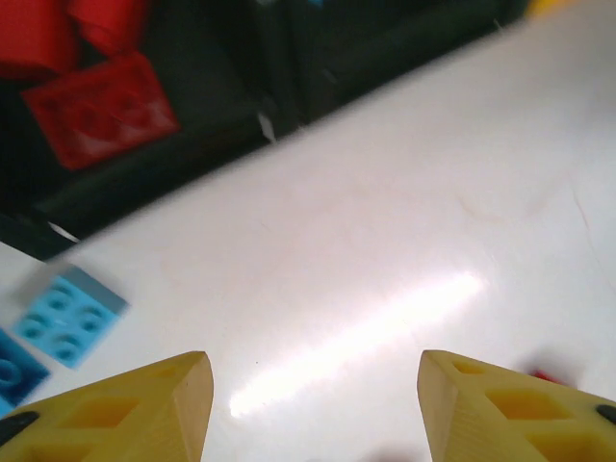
> So how far away from us is the red lego near [97, 108] in this picture in centimetres? Roughly is fine.
15
> In terms of distance from the camera, does pixel [220, 243] exceed pixel [262, 87]? Answer yes or no.
yes
> More than 30 centimeters between the camera and the light blue lego near [63, 314]? Answer yes or no.
no
> Report the depth value at pixel [299, 119]. I need it in centimetres. Roughly is fine.
16
> Camera-wise, pixel [285, 411] or pixel [590, 283], which is closer?
pixel [285, 411]
> What distance separates the red lego near [97, 108] from the light blue lego near [63, 314] in centimetres? Roughly is fine.
9
> How much distance separates the camera from pixel [478, 252] in centimetres? Roughly is fine.
22
